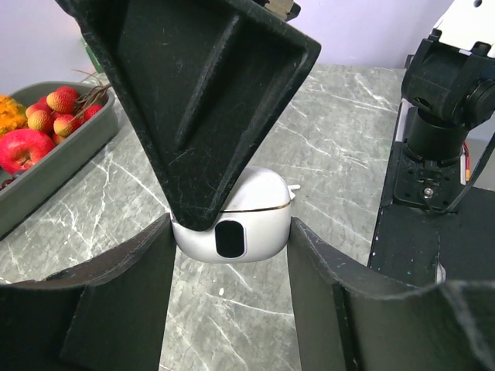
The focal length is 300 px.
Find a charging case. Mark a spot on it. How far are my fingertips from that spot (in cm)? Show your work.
Where the fingertips would meet: at (234, 223), depth ≈ 14.9 cm
Charging case: at (250, 231), depth ≈ 12.7 cm
Forward = object depth - fingertip depth = 12.7 - 14.9 = -2.2 cm
Right of the fingertips ≈ 0.7 cm
Down from the fingertips ≈ 0.1 cm
Distance = √(forward² + right² + down²) = √((-2.2)² + 0.7² + 0.1²) = 2.3 cm
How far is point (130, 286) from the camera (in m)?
0.083
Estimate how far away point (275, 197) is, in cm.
12.6
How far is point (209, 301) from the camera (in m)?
0.314
